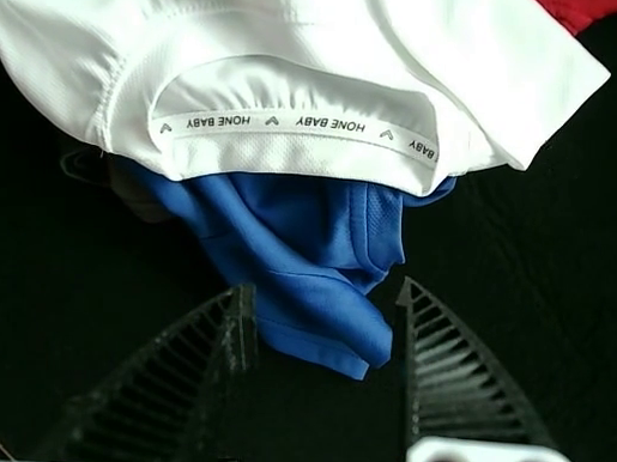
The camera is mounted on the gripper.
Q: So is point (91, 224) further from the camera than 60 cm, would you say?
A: no
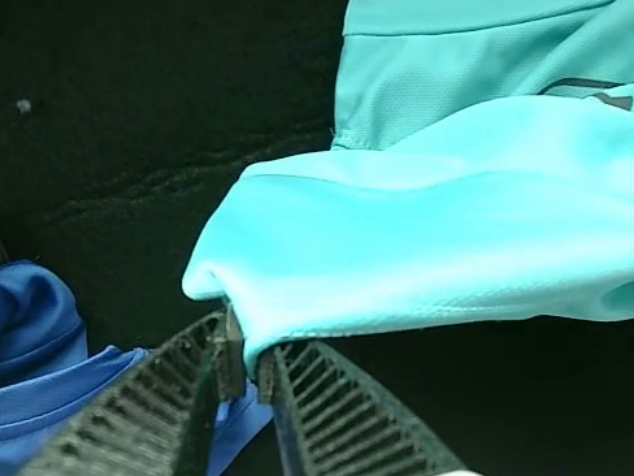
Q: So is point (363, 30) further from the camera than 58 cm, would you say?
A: no
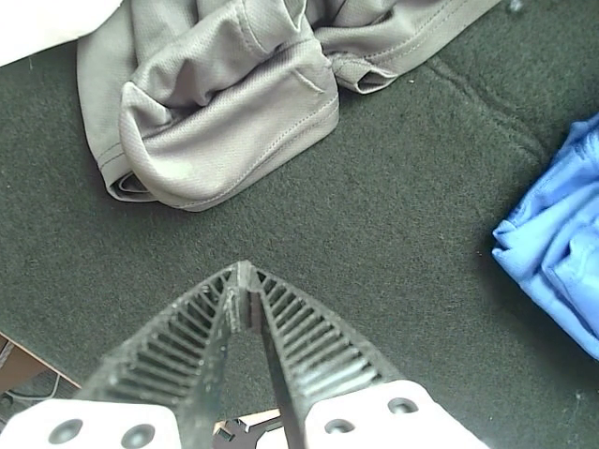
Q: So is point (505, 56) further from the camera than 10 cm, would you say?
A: yes
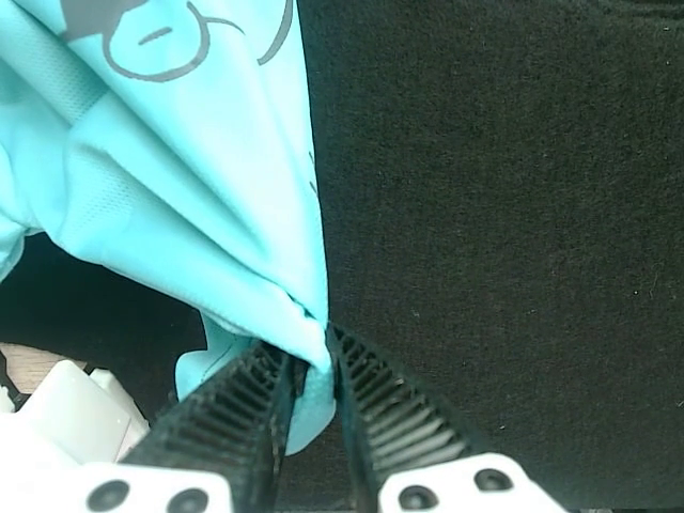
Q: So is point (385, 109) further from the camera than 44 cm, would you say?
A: no
